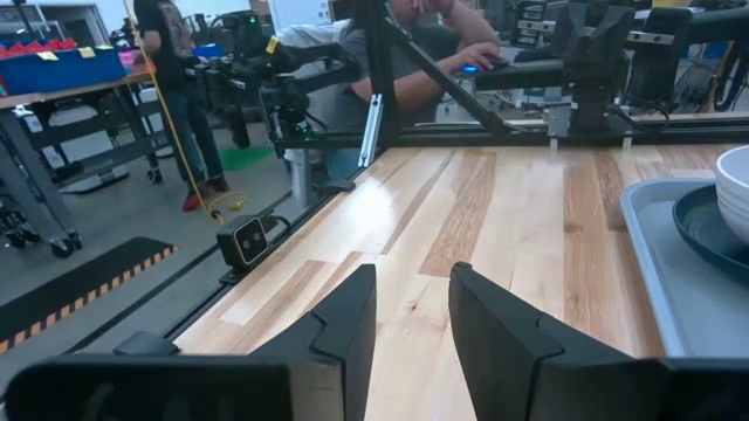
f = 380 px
Please estimate how far the dark navy round plate near (708, 235) lies ahead of the gripper tips along its pointing axis. (Unit: cm) Reply in plain English. Answer: 21.1 centimetres along the approach axis.
What lateral offset separates the dark navy round plate near (708, 235) from the gripper's fingertips? (Unit: cm) Reply in plain English. Answer: Estimate: 28.6 centimetres right.
